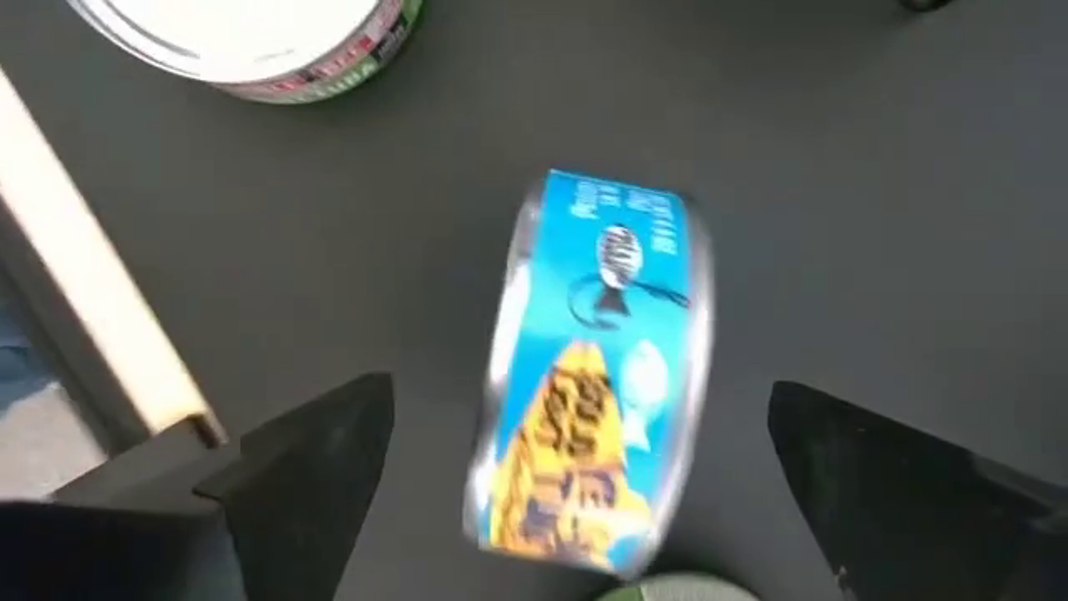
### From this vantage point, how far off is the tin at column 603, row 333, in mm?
86 mm

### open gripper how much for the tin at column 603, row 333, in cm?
3.5 cm

